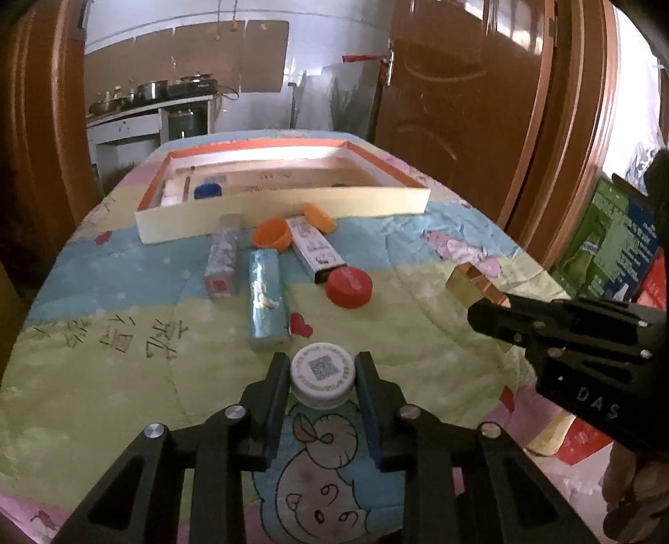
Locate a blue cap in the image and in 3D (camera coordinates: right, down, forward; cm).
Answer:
[206,191], at (-12.9, -8.4, 24.9)

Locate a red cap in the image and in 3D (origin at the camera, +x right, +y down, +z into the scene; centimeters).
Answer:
(349, 286), at (0.9, 0.9, 17.0)

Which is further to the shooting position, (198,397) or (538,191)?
(538,191)

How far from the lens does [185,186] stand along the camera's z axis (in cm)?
27.8

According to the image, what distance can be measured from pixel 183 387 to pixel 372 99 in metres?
1.495

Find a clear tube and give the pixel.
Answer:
(222, 263)

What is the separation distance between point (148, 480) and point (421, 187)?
335 millimetres

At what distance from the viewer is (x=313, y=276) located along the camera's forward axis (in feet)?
0.606

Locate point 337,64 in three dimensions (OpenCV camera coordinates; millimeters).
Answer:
(47, -1700, 1755)

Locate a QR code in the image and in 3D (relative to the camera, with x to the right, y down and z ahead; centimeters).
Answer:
(321,373), at (-0.5, 4.3, 11.1)

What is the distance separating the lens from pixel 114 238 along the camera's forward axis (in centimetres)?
19.6

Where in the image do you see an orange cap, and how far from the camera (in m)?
(272,238), 0.203 m

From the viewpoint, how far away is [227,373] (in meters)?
0.123

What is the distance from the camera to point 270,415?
0.247 feet

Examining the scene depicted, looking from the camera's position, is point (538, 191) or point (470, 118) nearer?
point (538, 191)

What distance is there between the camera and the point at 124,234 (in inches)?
7.97

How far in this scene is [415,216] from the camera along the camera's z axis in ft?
0.962

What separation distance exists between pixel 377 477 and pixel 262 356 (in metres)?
0.084

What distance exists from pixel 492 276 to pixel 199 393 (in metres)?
0.251

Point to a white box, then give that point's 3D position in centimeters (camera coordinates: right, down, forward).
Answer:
(315,248), at (-1.4, -1.8, 20.2)

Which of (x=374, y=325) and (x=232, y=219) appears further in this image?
(x=232, y=219)

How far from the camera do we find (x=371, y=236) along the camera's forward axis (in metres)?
0.245

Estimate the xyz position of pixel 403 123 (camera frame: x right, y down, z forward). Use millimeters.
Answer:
(282, -599, 959)
